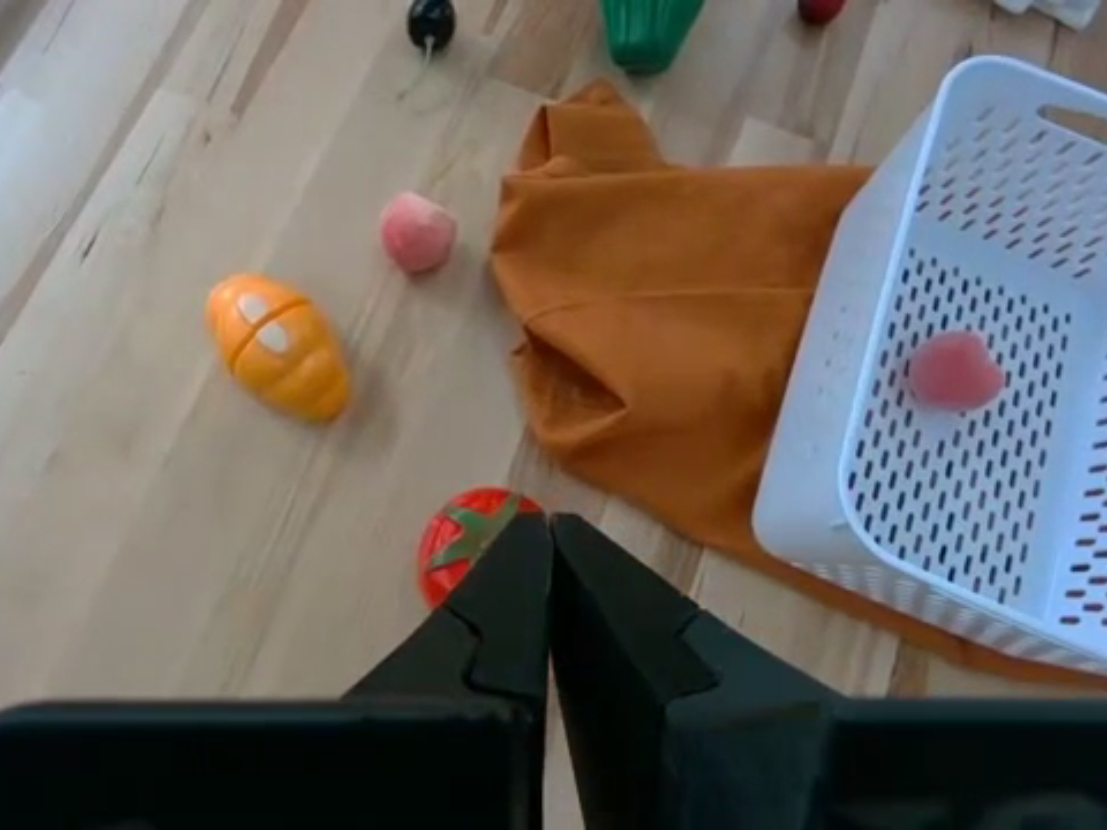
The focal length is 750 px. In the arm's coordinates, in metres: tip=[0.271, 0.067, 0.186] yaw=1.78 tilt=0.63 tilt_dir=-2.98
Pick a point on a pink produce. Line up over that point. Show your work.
Pink produce: at (955, 376)
Spot straight below the gripper: (501, 605)
Gap right in the image ≈ 0.183 m
Gap up in the image ≈ 0.088 m
Image right, in the arm's axes = (cos(yaw), sin(yaw)) = (cos(1.78), sin(1.78)) = (-0.208, 0.978)
Image up, in the arm's axes = (-sin(yaw), cos(yaw)) = (-0.978, -0.208)
Move = gap right · image right + gap up · image up = 0.183 · (-0.208, 0.978) + 0.088 · (-0.978, -0.208) = (-0.124, 0.161) m
New position = tip + move = (0.271, 0.067) + (-0.124, 0.161) = (0.147, 0.228) m
Distance to move = √((-0.124)² + 0.161²) = 0.203 m
Lined up to begin with (within 0.02 m)? 0.203 ≥ 0.02, so no
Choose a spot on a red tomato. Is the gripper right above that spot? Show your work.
Red tomato: at (464, 529)
Spot straight below the gripper: (501, 605)
Gap right in the image ≈ -0.015 m
Gap up in the image ≈ 0.025 m
Image right, in the arm's axes = (cos(yaw), sin(yaw)) = (cos(1.78), sin(1.78)) = (-0.208, 0.978)
Image up, in the arm's axes = (-sin(yaw), cos(yaw)) = (-0.978, -0.208)
Move = gap right · image right + gap up · image up = -0.015 · (-0.208, 0.978) + 0.025 · (-0.978, -0.208) = (-0.021, -0.020) m
New position = tip + move = (0.271, 0.067) + (-0.021, -0.020) = (0.250, 0.047) m
Distance to move = √((-0.021)² + (-0.020)²) = 0.029 m
Lined up (within 0.02 m)? 0.029 ≥ 0.02, so no
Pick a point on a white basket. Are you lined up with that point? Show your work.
White basket: at (1018, 517)
Spot straight below the gripper: (501, 605)
Gap right in the image ≈ 0.218 m
Gap up in the image ≈ 0.034 m
Image right, in the arm's axes = (cos(yaw), sin(yaw)) = (cos(1.78), sin(1.78)) = (-0.208, 0.978)
Image up, in the arm's axes = (-sin(yaw), cos(yaw)) = (-0.978, -0.208)
Move = gap right · image right + gap up · image up = 0.218 · (-0.208, 0.978) + 0.034 · (-0.978, -0.208) = (-0.079, 0.206) m
New position = tip + move = (0.271, 0.067) + (-0.079, 0.206) = (0.192, 0.273) m
Distance to move = √((-0.079)² + 0.206²) = 0.221 m
Lined up (within 0.02 m)? 0.221 ≥ 0.02, so no
